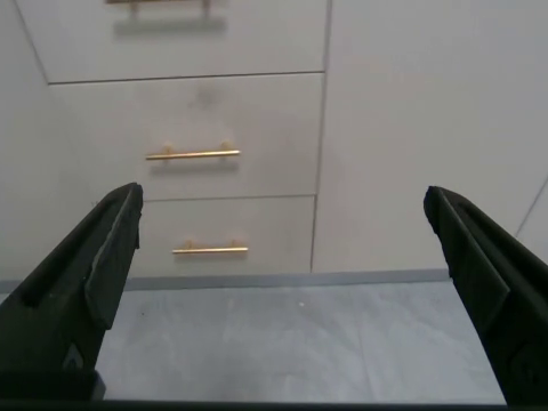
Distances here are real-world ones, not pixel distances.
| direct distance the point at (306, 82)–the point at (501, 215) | 53 centimetres |
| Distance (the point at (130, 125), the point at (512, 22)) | 58 centimetres |
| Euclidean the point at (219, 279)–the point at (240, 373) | 23 centimetres |
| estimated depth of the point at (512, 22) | 52 centimetres |
